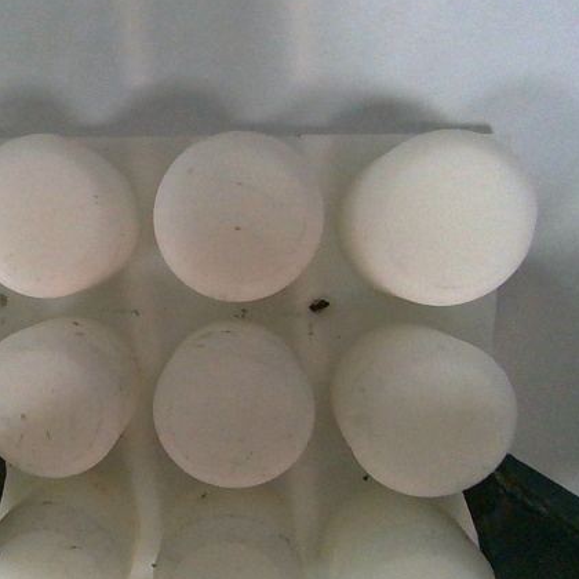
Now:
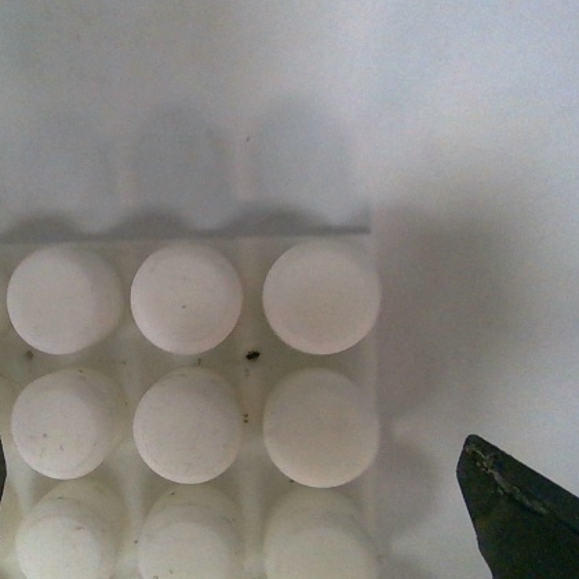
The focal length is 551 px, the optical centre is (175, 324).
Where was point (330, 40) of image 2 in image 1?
out of view
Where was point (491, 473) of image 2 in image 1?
on the gripper
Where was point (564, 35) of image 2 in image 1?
out of view
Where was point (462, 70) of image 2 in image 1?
out of view
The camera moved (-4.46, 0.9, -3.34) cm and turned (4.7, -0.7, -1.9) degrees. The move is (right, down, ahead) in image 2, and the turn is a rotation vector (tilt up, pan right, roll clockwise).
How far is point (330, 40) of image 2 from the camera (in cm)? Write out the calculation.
Match in image 1: out of view, so can't triangulate
Estimated depth ≈ 14.0 cm
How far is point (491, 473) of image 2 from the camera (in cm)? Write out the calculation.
Match in image 1: it moves with the camera, so can't triangulate
Estimated depth ≈ 8.9 cm
